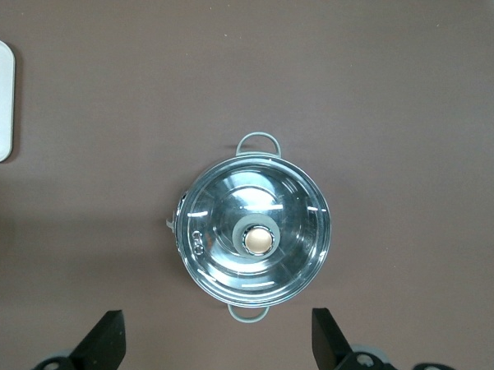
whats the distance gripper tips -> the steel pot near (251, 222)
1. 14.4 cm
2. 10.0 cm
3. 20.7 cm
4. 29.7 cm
4. 29.7 cm

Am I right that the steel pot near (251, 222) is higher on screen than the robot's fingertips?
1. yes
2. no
1. yes

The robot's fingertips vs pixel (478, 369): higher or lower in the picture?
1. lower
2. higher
2. higher

